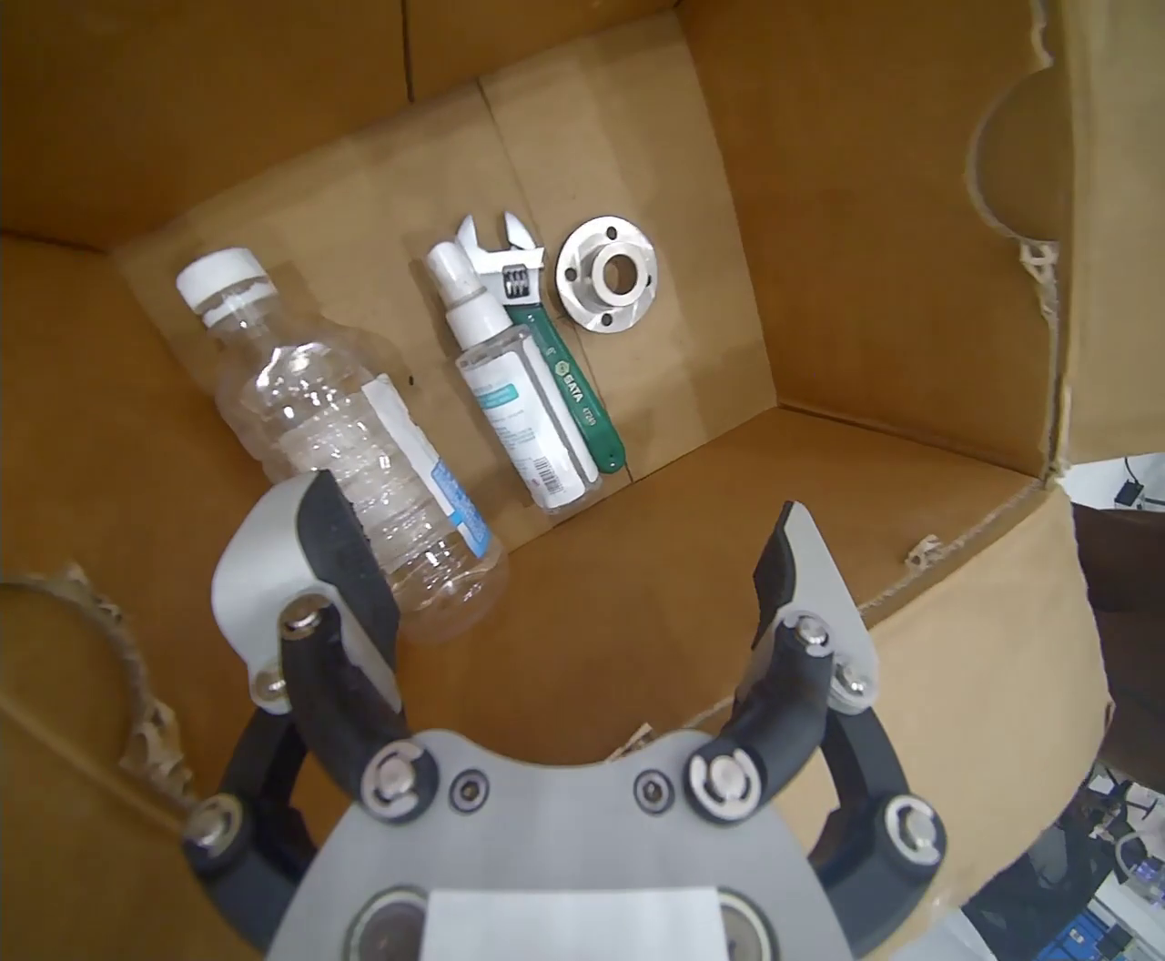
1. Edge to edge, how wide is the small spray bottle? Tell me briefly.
The small spray bottle is approximately 0.037 metres in width.
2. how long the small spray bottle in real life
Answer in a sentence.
Based on the photo, the length of the small spray bottle is estimated at 0.141 metres.
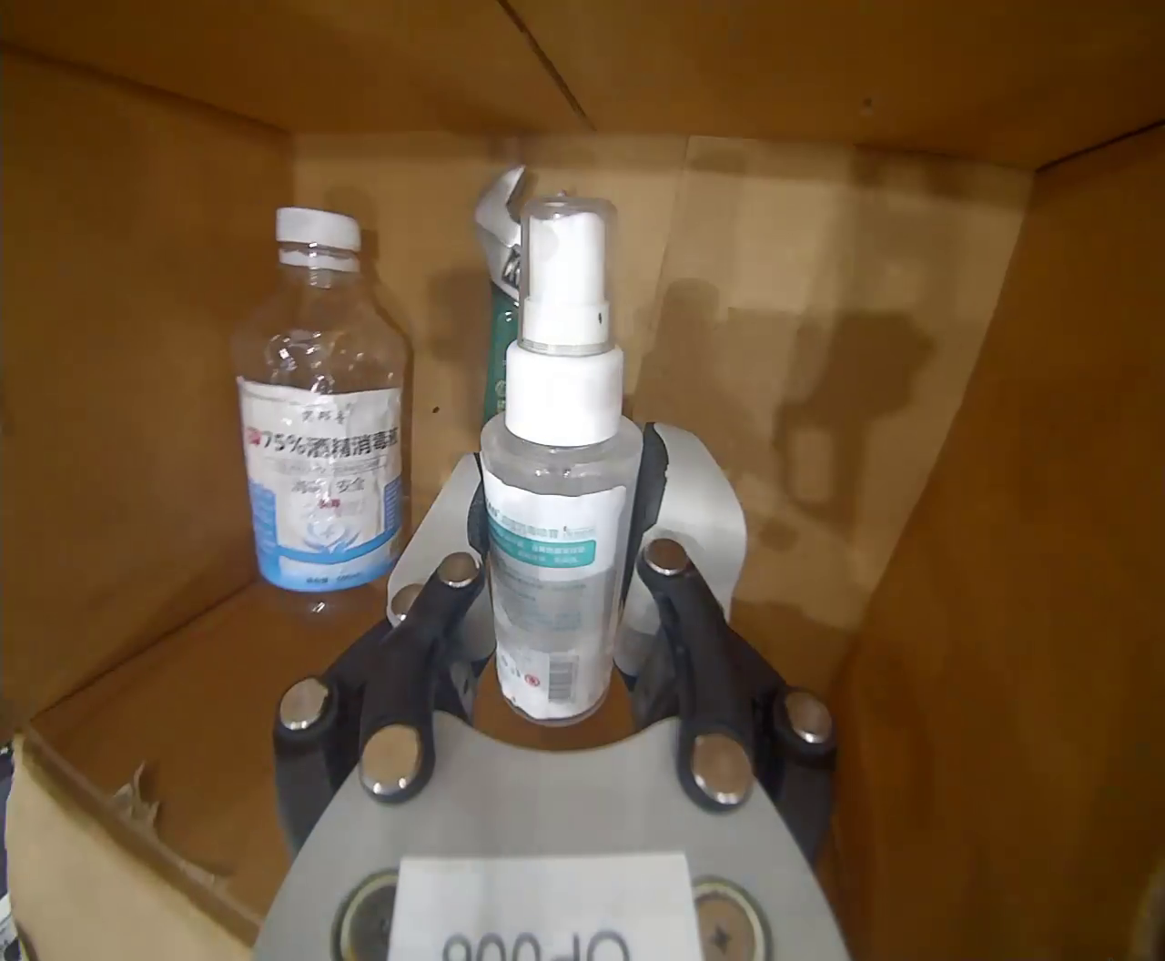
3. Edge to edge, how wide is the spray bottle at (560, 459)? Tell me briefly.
The spray bottle at (560, 459) is approximately 0.037 metres in width.
